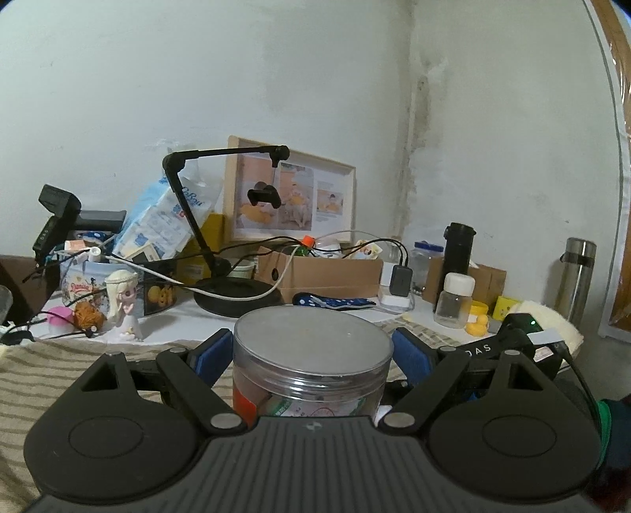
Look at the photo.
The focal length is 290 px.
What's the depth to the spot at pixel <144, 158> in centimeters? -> 52.2
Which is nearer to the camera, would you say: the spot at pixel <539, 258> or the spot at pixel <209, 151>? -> spot at pixel <209, 151>
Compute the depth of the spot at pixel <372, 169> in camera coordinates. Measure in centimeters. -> 87.6
